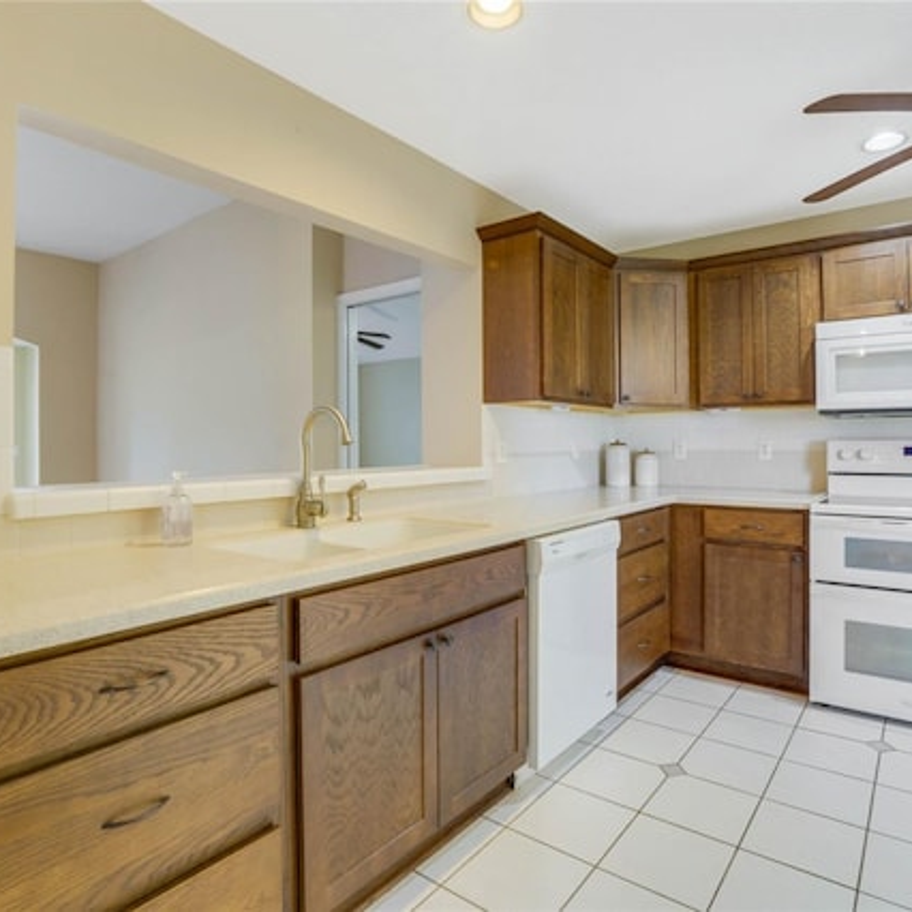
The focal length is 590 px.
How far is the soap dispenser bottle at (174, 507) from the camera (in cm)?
160.6
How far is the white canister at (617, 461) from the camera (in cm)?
359.6
